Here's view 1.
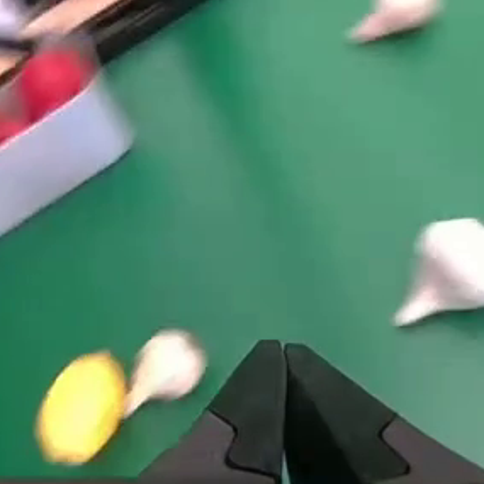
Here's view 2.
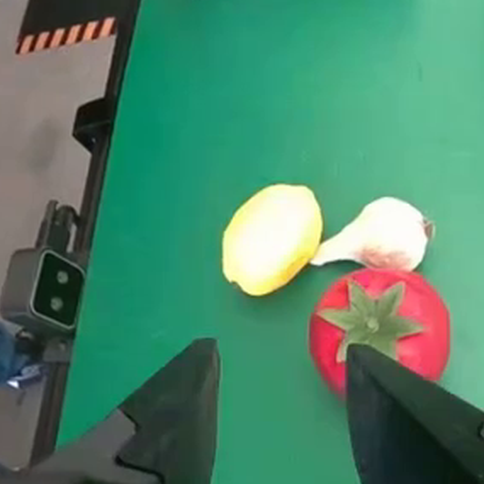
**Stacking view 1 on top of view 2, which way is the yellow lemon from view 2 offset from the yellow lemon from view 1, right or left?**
right

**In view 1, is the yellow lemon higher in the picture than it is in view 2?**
no

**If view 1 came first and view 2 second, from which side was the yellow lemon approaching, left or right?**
left

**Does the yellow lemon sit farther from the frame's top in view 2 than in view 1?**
no

